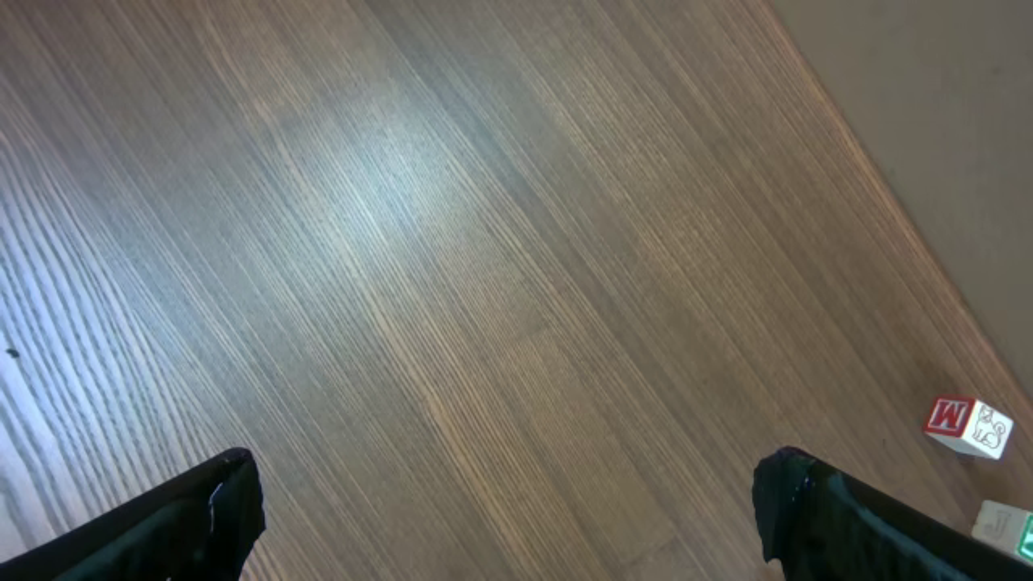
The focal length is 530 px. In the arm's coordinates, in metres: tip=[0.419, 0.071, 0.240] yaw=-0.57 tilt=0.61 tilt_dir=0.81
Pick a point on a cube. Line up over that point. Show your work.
Cube: pixel (966, 425)
Going straight down, the gripper lands at: (464, 399)
Error right in the image ≈ 0.336 m
Error up in the image ≈ -0.016 m
Image right, in the arm's axes = (cos(yaw), sin(yaw)) = (cos(-0.57), sin(-0.57)) = (0.842, -0.540)
Image up, in the arm's axes = (-sin(yaw), cos(yaw)) = (0.540, 0.842)
Move = error right × image right + error up × image up = 0.336 × (0.842, -0.540) + (-0.016) × (0.540, 0.842) = (0.274, -0.195) m
Target = tip + move = (0.419, 0.071) + (0.274, -0.195) = (0.693, -0.124) m
Distance to move = √(0.274² + (-0.195)²) = 0.336 m
Lined up before the move (within 0.02 m)? 0.336 ≥ 0.02, so no
